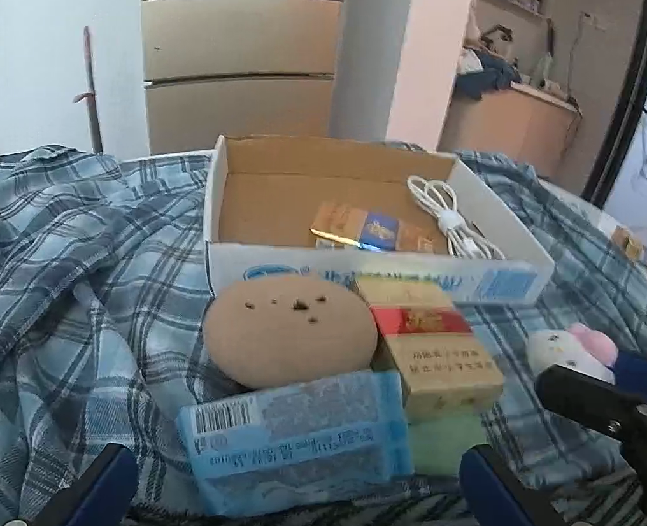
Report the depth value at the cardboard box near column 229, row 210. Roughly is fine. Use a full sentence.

Relative to the camera, the cardboard box near column 229, row 210 sits at a depth of 30 centimeters.

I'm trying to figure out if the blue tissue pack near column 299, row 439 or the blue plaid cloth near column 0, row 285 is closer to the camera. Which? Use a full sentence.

In the depth comparison of the blue tissue pack near column 299, row 439 and the blue plaid cloth near column 0, row 285, the closer one is the blue tissue pack.

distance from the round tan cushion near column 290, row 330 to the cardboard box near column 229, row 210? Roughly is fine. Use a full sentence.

The cardboard box near column 229, row 210 lies at a distance from the round tan cushion near column 290, row 330 of about 16 centimeters.

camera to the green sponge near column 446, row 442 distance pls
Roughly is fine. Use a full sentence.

The camera sees the green sponge near column 446, row 442 at a depth of 16 centimeters.

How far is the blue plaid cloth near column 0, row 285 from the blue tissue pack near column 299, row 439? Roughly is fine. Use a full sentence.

The estimated distance from the blue tissue pack near column 299, row 439 to the blue plaid cloth near column 0, row 285 is 21 centimeters.

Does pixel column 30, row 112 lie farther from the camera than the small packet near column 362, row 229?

yes

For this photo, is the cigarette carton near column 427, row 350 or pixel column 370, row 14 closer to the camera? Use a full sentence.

In the depth comparison of the cigarette carton near column 427, row 350 and pixel column 370, row 14, the closer one is the cigarette carton near column 427, row 350.

